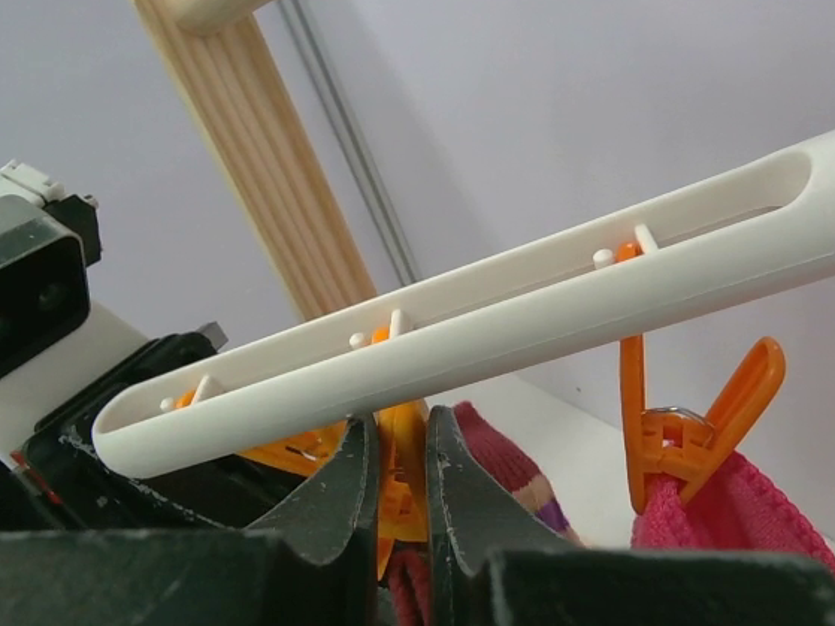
**Question:** Euclidean distance, fingertips → the wooden rack post near x=223, y=67? A rough figure will do. Reply in plain English.
**Answer:** Distance from the fingertips to the wooden rack post near x=223, y=67: 8 inches.

